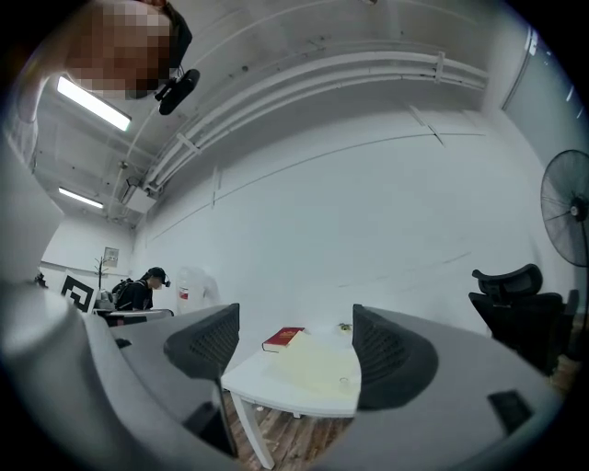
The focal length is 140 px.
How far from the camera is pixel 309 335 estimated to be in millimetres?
810

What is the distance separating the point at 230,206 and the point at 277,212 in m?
0.581

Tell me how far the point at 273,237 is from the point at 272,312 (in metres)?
0.566

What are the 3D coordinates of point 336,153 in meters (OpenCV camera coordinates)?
(0.371, -0.728, 1.075)

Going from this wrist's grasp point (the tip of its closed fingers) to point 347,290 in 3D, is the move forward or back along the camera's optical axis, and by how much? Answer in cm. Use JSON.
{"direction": "forward", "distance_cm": 70.4}

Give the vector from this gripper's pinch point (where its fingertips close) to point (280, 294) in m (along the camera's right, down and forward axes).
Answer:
(-0.091, 0.369, 0.848)

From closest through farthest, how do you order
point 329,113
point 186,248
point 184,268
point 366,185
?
point 366,185 → point 184,268 → point 329,113 → point 186,248

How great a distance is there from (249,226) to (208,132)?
1.258 metres

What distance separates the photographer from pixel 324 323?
803 millimetres

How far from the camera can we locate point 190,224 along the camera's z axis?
5.185 ft

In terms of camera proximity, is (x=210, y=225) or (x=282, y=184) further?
(x=210, y=225)

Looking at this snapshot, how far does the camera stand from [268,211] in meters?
1.166

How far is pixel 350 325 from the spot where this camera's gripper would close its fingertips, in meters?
0.854

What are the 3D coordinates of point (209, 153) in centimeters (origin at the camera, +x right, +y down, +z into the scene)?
(-136.1, -134.7, 183.7)

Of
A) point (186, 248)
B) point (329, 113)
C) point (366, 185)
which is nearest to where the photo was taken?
point (366, 185)

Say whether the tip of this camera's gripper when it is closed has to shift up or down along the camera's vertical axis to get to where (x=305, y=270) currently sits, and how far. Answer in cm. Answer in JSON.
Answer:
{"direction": "down", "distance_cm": 18.4}

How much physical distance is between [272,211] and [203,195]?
1.142m

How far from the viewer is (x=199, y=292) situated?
107.3 centimetres

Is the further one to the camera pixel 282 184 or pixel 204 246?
pixel 204 246

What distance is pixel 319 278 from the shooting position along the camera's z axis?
89.0 cm

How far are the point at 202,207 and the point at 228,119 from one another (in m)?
1.075

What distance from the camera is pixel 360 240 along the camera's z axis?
0.856 meters

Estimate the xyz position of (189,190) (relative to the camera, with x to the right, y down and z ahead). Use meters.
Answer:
(-1.637, -0.716, 1.813)

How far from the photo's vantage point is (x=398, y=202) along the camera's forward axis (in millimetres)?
813

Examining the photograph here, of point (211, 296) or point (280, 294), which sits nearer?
point (280, 294)

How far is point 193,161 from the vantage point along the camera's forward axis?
6.503 ft

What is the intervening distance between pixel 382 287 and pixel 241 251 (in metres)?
1.099
